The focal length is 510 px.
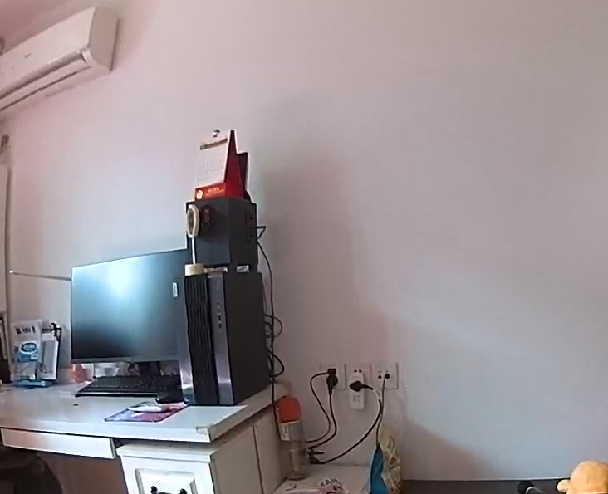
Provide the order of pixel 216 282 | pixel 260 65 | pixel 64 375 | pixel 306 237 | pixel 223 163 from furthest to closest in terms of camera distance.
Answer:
pixel 64 375, pixel 260 65, pixel 306 237, pixel 223 163, pixel 216 282

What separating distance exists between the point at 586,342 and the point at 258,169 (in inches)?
47.32

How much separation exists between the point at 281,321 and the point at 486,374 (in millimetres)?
673

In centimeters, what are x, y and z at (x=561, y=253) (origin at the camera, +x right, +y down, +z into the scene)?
(76.1, -0.2, 140.0)

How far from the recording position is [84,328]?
1.750 meters

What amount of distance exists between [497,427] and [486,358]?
8.79 inches

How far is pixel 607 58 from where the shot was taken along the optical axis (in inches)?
55.60

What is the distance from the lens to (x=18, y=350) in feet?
6.695

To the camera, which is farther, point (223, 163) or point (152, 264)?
point (152, 264)

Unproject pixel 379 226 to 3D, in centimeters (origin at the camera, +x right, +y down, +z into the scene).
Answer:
(23.1, -6.5, 158.7)

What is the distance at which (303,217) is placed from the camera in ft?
5.480

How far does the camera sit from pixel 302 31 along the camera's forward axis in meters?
1.759

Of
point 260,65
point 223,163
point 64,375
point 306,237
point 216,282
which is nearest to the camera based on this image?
point 216,282

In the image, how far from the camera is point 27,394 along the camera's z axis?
1759 millimetres

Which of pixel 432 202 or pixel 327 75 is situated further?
pixel 327 75

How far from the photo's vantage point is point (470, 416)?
56.54 inches

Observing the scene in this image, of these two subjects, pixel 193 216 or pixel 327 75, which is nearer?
pixel 193 216

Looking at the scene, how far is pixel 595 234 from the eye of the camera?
1372mm

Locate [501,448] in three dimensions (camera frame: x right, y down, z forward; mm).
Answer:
(596, 613, 1393)

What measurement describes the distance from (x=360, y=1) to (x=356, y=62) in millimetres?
263

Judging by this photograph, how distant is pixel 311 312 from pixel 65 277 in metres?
1.127

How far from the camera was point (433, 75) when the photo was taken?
62.51 inches

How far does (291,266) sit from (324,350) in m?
0.291
